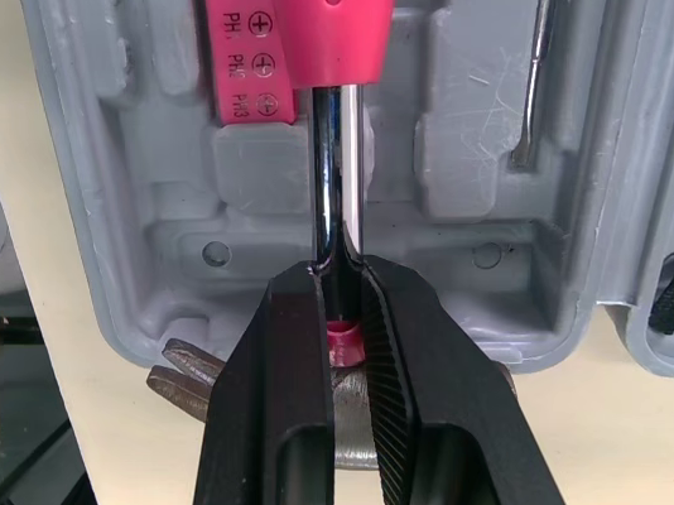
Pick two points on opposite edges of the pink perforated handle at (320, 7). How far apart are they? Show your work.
Real size ≈ 1.9 cm
Opposite edges: (274, 7), (391, 7)
Apparent size = 391 - 274 = 117 px
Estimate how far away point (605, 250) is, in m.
0.11
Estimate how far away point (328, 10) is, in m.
0.07
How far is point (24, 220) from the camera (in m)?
0.13
